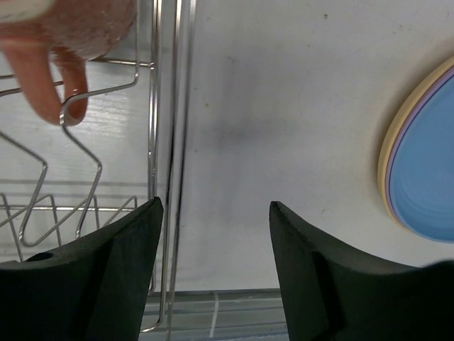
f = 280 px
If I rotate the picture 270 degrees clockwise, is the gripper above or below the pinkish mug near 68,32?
above
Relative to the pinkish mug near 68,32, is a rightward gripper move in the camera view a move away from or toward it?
away from
